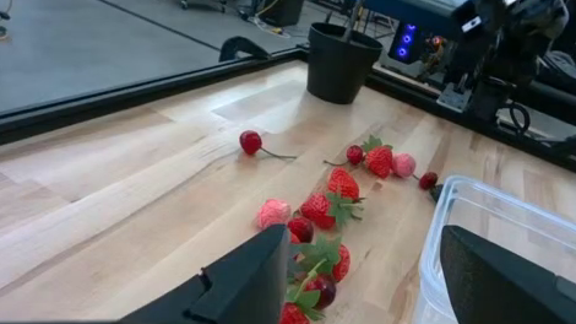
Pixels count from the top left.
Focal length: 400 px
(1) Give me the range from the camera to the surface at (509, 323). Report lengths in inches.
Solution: Maybe 2.7 in.
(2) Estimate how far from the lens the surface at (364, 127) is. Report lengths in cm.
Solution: The depth is 48.8 cm.
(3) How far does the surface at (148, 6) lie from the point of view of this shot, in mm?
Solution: Depth: 3370 mm.
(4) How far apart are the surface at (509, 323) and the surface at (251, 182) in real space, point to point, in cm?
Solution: Around 28.0 cm, point to point.
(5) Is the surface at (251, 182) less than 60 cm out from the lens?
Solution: Yes
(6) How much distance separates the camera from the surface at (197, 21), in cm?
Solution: It's 330.8 cm away.
